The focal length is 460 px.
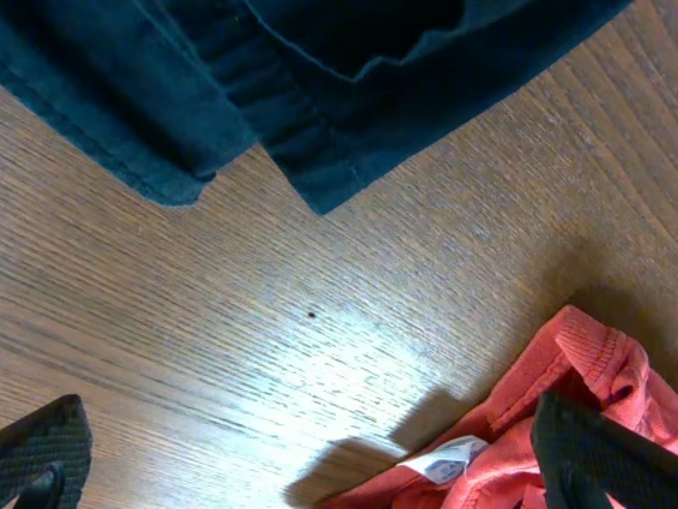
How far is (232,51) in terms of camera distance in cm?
8.1

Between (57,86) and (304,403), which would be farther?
(304,403)

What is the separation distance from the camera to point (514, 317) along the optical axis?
0.594ft

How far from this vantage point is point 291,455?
0.199 metres

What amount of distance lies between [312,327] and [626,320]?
13.1cm

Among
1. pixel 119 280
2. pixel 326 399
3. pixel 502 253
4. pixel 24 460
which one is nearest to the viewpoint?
pixel 24 460

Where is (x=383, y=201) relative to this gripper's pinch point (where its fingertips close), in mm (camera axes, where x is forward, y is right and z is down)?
(50, 20, -51)

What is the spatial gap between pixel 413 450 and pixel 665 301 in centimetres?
12.4

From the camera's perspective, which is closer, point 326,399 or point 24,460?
point 24,460

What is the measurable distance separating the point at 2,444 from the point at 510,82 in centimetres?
10.5

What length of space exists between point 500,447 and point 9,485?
0.593ft

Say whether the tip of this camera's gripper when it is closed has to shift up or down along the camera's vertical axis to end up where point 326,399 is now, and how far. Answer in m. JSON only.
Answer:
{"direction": "down", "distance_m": 0.025}

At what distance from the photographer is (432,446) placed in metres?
0.211

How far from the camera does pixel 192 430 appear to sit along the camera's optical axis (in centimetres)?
18.1

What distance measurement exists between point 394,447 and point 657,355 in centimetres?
12.4

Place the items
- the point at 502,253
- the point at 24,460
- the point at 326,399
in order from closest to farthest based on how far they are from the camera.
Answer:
1. the point at 24,460
2. the point at 502,253
3. the point at 326,399

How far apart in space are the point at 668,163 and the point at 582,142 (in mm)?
35

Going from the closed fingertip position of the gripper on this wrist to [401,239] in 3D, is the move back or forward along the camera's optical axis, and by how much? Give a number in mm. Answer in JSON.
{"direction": "forward", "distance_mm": 59}

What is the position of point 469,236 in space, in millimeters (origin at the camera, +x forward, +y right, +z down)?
(158, 44, -6)

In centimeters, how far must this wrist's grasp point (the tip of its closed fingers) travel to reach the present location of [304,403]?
9.3

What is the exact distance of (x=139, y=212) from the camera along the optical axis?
0.132 metres

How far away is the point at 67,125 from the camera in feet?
0.271

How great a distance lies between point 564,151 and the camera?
14.8cm

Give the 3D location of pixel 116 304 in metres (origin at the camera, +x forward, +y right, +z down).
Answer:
(0.146, -0.073, 0.016)

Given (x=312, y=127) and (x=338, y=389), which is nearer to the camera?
(x=312, y=127)

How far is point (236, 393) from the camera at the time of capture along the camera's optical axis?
0.175m

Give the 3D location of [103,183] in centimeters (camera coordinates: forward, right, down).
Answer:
(12.6, -6.6, -2.0)
